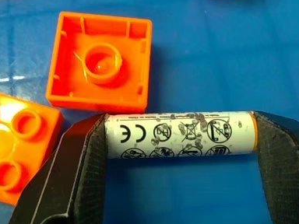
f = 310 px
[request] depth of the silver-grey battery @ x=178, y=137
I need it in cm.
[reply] Close to 9.6 cm.
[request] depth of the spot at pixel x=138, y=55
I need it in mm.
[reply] I'd estimate 109 mm.
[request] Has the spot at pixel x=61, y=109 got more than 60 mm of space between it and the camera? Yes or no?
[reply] Yes
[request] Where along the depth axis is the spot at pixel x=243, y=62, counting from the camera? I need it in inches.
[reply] Approximately 4.7 in.
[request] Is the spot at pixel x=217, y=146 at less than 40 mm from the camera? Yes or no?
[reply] No
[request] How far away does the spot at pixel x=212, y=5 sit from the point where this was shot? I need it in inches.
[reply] That's 5.0 in.
